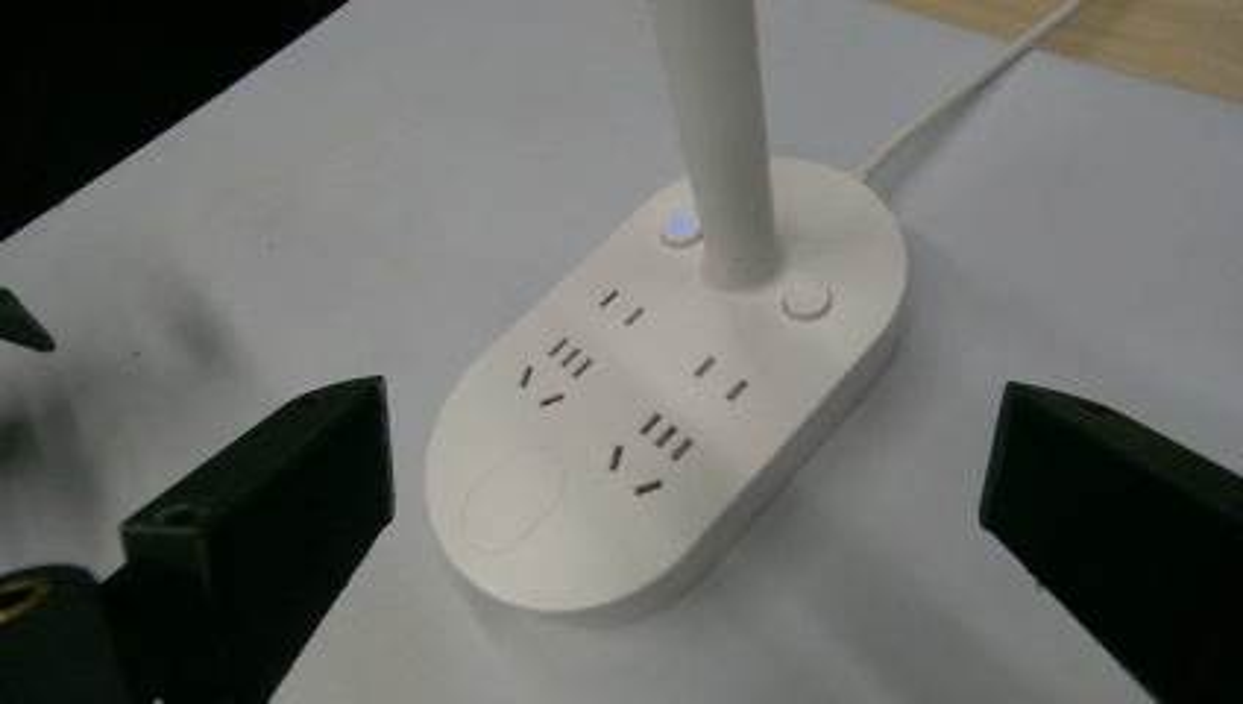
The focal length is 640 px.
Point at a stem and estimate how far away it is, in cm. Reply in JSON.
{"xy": [719, 133], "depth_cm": 15.3}
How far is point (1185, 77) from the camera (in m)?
0.243
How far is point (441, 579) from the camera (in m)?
0.215
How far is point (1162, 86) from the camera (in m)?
0.236
